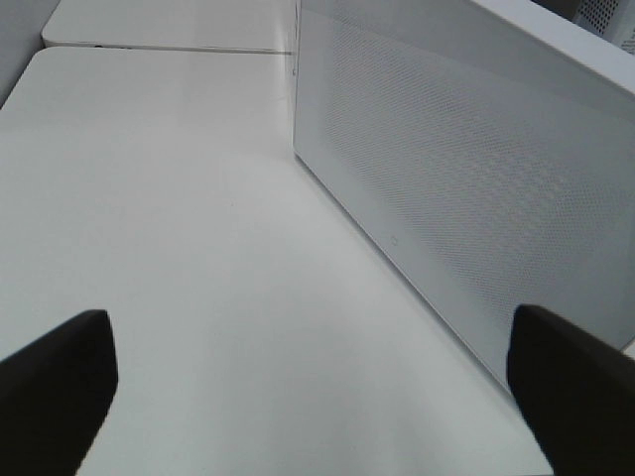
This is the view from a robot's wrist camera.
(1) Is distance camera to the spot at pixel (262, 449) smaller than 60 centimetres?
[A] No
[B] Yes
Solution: B
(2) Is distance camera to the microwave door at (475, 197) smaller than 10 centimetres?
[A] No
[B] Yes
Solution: A
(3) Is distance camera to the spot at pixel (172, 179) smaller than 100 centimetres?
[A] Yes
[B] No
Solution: A
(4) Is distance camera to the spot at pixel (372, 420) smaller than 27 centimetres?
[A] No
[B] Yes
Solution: A
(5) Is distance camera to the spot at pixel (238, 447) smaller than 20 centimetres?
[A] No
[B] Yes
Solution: A
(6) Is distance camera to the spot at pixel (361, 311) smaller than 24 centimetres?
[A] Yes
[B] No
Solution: B
